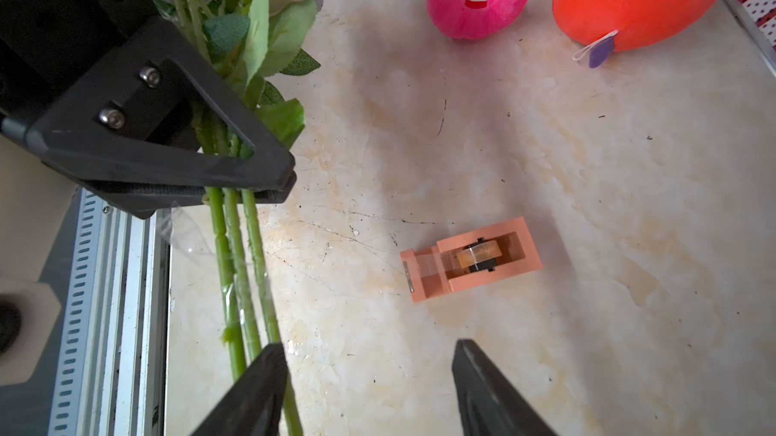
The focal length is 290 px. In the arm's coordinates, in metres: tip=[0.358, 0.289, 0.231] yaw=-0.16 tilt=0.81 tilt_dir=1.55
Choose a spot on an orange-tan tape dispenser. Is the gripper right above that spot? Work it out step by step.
Orange-tan tape dispenser: pixel (470, 258)
Where the gripper would land: (398, 331)
Offset right in the image: about 0.068 m
Offset up in the image: about 0.060 m
Image right, in the arm's axes = (cos(yaw), sin(yaw)) = (cos(-0.16), sin(-0.16)) = (0.987, -0.159)
Image up, in the arm's axes = (-sin(yaw), cos(yaw)) = (0.159, 0.987)
Move = offset right * image right + offset up * image up = 0.068 * (0.987, -0.159) + 0.060 * (0.159, 0.987) = (0.077, 0.048) m
Target = tip + move = (0.358, 0.289) + (0.077, 0.048) = (0.435, 0.337) m
Length of the move = sqrt(0.077^2 + 0.048^2) = 0.091 m
Lined up (within 0.02 m)? 0.091 >= 0.02, so no
